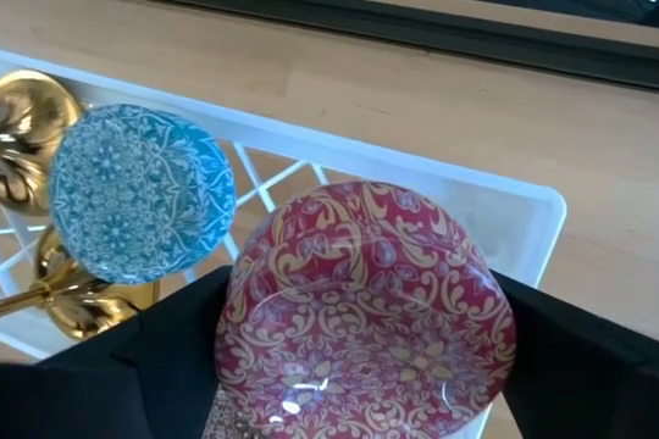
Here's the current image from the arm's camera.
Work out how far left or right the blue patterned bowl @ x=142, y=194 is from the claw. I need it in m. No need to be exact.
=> left 0.07
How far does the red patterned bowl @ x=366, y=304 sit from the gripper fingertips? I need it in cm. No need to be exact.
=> 3
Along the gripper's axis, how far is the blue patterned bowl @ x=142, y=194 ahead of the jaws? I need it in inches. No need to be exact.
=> 1
